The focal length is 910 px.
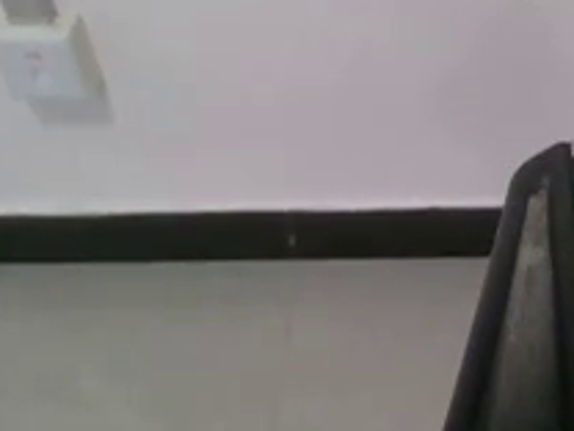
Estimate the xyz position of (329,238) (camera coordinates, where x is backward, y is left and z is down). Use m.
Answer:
(-0.837, -0.040, 0.021)

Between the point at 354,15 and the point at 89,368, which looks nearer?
the point at 354,15

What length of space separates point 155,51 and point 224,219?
0.17m

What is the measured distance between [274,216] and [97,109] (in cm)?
17.0

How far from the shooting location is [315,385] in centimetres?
77.3

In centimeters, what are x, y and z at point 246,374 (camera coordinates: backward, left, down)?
(-79.3, 3.2, 13.5)

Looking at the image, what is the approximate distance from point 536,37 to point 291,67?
19.3 cm

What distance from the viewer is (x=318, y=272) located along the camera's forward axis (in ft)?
2.79

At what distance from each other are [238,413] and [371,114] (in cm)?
26.8

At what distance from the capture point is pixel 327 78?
0.73m

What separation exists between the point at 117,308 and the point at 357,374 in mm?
230

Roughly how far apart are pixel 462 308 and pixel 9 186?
0.41 meters

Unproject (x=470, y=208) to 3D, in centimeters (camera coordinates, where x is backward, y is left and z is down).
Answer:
(-79.7, -16.2, -0.6)

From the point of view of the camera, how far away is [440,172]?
77.7 centimetres

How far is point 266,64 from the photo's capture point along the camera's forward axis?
0.72 metres

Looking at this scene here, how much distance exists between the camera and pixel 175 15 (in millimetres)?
708

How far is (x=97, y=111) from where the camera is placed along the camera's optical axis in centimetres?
78.2

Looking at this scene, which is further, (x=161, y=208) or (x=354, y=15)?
(x=161, y=208)

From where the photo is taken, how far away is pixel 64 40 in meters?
0.71

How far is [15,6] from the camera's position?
27.83 inches

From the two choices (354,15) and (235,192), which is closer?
(354,15)
